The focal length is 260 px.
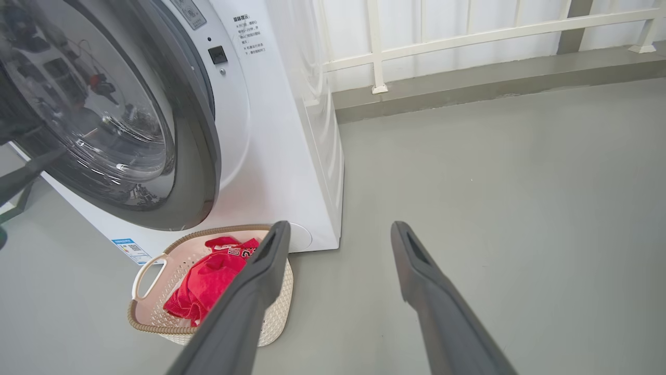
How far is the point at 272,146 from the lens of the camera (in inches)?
17.57

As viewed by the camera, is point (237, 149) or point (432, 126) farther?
point (432, 126)

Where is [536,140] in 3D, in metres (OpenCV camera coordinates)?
(0.660, -0.214, 0.819)

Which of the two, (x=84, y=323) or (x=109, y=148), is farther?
(x=84, y=323)

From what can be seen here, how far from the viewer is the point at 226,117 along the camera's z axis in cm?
43.6

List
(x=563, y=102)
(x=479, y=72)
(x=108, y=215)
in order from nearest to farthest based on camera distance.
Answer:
1. (x=108, y=215)
2. (x=563, y=102)
3. (x=479, y=72)

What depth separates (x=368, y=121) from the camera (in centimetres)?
121.6

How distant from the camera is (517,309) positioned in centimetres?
46.2

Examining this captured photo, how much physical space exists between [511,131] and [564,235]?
1.596 ft

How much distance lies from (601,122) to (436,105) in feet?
1.877

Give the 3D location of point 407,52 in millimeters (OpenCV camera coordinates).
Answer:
(341, -708, 1170)

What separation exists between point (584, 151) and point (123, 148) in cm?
117.1

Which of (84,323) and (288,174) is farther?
(84,323)

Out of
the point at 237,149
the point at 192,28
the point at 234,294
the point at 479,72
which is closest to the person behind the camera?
the point at 234,294

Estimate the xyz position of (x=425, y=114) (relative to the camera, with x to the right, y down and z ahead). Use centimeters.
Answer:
(40.7, -41.0, 113.6)

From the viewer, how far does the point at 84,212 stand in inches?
23.28

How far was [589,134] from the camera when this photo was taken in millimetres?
777

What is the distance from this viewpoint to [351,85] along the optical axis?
4.346ft

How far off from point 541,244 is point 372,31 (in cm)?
104.6

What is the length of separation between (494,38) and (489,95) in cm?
26.2

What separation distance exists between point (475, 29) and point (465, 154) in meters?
0.701

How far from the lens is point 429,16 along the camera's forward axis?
43.21 inches

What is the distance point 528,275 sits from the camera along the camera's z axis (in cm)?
50.4
